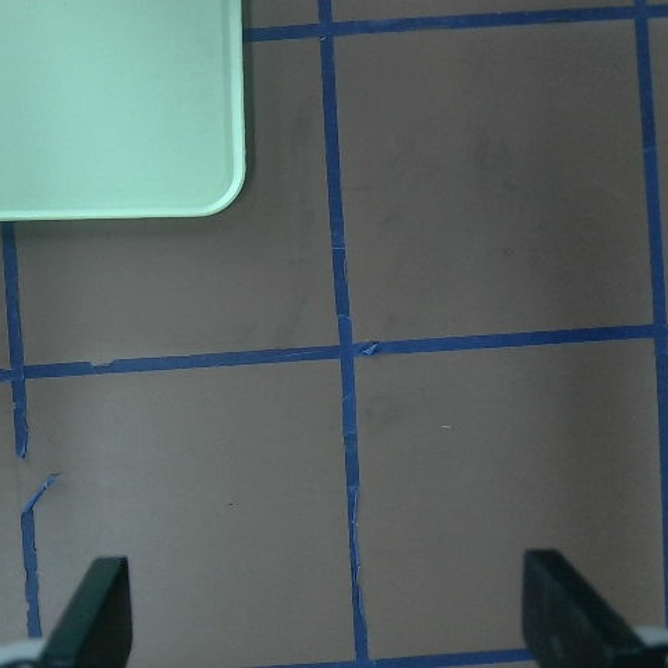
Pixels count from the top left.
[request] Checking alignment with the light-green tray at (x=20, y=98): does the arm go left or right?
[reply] That's left.
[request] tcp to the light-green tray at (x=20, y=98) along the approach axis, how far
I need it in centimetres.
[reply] About 33.2 cm along the axis.
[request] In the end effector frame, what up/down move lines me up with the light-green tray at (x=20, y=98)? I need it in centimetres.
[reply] Target offset 19.9 cm up.
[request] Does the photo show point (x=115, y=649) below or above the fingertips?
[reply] In the photo, point (x=115, y=649) is below the fingertips.
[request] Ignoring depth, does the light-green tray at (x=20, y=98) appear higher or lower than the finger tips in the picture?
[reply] In the picture, the light-green tray at (x=20, y=98) appears higher than the finger tips.
